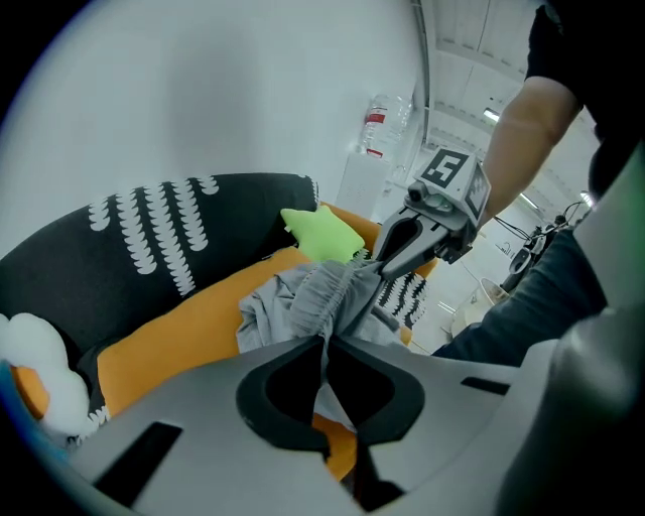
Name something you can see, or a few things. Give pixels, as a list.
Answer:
- cloth (303, 297)

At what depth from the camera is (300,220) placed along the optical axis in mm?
514

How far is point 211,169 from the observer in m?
0.35

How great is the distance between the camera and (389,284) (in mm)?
555

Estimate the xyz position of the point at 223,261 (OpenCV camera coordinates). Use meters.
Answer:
(-0.286, 0.007, 0.394)

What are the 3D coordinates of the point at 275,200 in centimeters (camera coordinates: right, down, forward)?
(-16.6, -21.0, 50.7)

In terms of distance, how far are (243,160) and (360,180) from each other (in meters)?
0.81

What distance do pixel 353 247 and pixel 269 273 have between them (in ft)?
1.05

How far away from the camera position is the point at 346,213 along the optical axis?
70.7 centimetres

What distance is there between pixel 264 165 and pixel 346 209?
743mm

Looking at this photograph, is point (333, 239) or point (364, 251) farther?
point (364, 251)

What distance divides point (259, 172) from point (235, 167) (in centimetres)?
8.3

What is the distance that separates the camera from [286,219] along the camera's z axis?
532mm

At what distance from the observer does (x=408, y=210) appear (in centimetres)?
20.4

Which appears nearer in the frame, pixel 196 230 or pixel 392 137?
pixel 196 230

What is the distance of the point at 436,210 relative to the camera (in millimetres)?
163

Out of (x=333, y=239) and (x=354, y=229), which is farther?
(x=354, y=229)

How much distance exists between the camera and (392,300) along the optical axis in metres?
0.50
